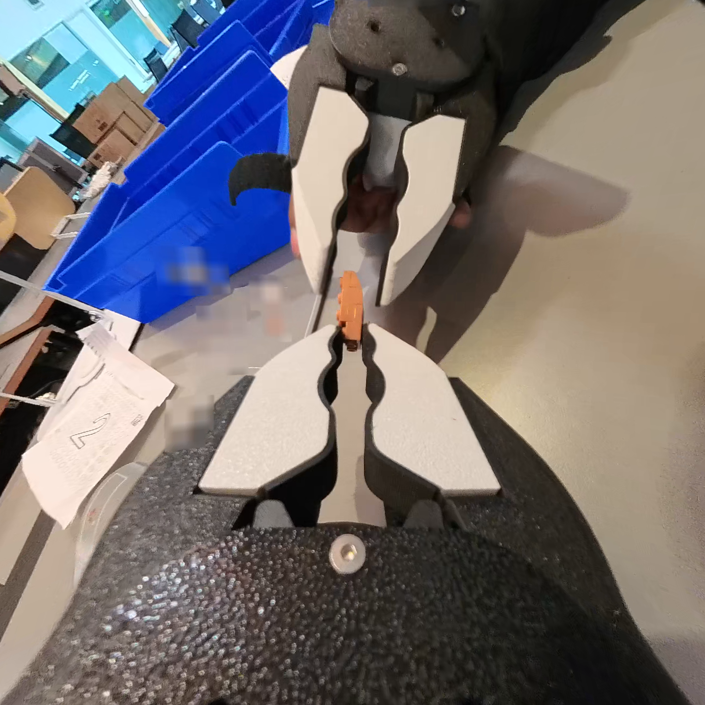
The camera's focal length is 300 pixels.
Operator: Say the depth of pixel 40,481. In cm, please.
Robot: 28 centimetres
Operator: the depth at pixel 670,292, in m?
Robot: 0.13 metres
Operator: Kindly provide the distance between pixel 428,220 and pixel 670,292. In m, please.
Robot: 0.11 metres
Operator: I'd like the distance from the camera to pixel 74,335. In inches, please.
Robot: 61 inches
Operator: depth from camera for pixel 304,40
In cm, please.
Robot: 52 centimetres
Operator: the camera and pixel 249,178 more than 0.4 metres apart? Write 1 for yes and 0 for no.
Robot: 0
